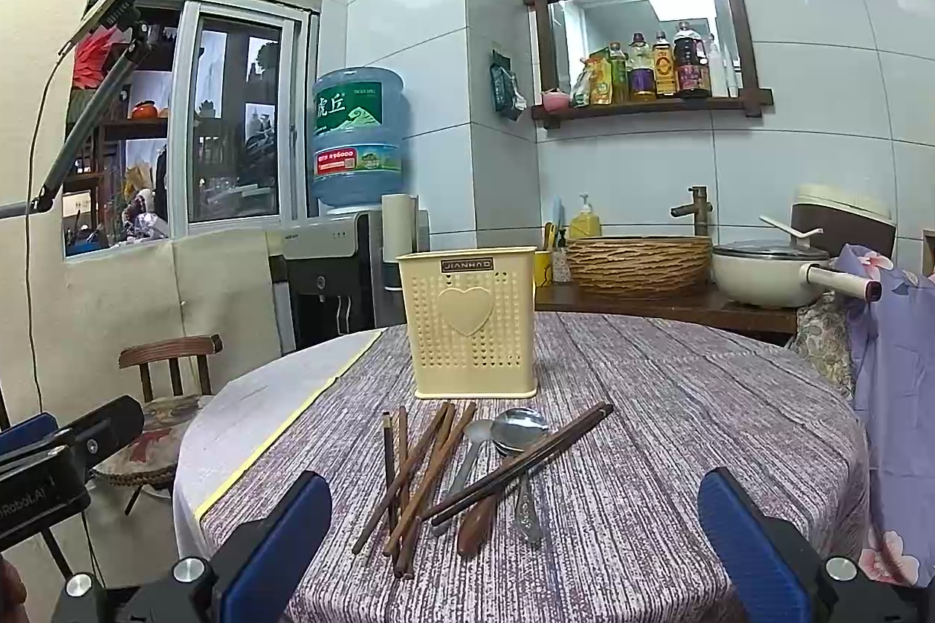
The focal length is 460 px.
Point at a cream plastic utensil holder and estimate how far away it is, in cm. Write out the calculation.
Pixel: (469, 303)
Edges: (407, 323), (533, 322)
Size in pixels = √((533 − 407)² + (323 − 322)²) = 126 px
True size ≈ 13.2 cm
Depth = focal length × true size ÷ size in pixels = 460 × 13.2 ÷ 126 = 48.2 cm
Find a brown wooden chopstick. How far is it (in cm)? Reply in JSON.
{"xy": [407, 467], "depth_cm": 33.4}
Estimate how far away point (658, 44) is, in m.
1.117
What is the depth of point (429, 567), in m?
0.230
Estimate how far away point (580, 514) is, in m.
0.275
